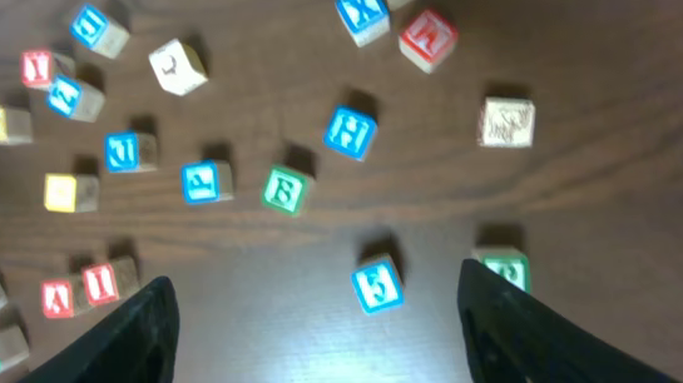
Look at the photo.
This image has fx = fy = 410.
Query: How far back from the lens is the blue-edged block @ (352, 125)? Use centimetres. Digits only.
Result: 30.0
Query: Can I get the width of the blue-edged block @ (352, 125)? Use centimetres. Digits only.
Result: 3.3
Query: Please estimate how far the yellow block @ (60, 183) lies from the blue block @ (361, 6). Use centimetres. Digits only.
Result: 29.5
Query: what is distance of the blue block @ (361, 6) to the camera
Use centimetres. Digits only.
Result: 30.4
